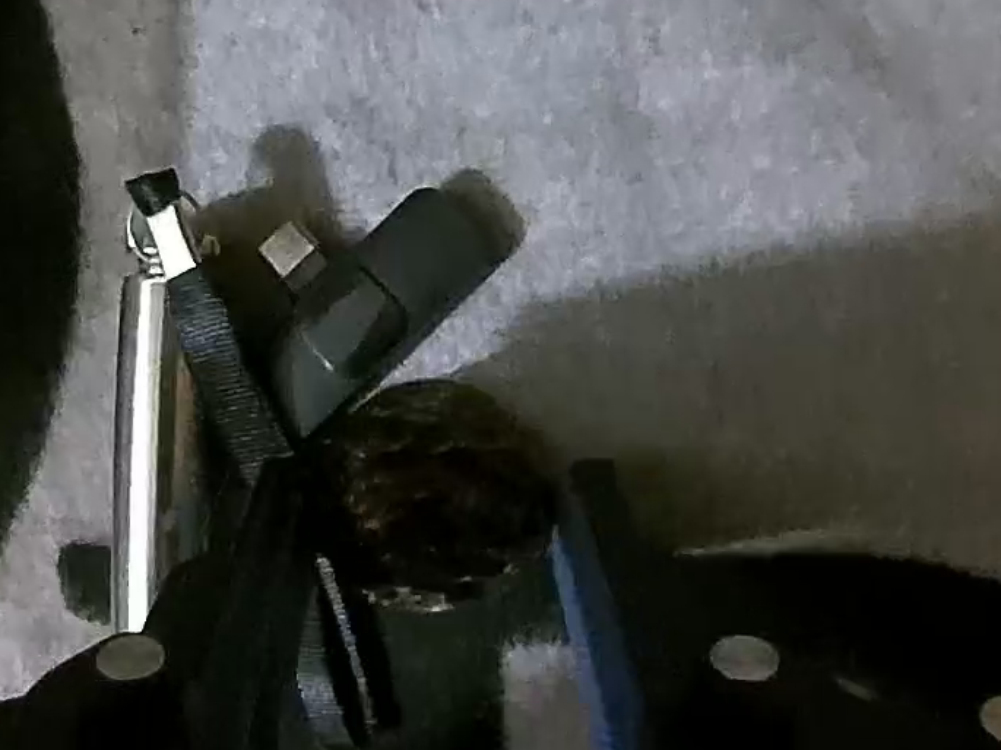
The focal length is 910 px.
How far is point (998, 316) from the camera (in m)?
0.119
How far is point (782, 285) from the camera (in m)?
0.124
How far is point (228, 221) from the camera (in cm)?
13.7
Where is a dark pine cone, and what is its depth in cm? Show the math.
Position in the image: (437, 484)
Edges: (396, 386), (471, 595)
Size in pixels = √((471 - 396)² + (595 - 386)²) = 222 px
True size ≈ 3.1 cm
Distance from the camera = focal length · true size / size in pixels = 910 · 3.1 / 222 = 12.7 cm
